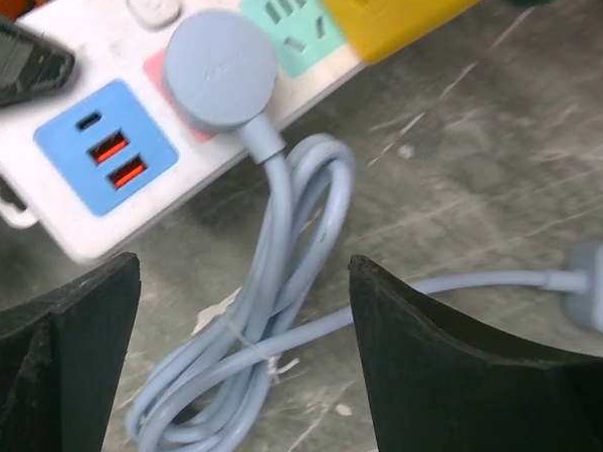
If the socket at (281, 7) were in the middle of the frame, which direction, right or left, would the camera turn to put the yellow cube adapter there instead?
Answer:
right
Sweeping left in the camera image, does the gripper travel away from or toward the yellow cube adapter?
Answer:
away from
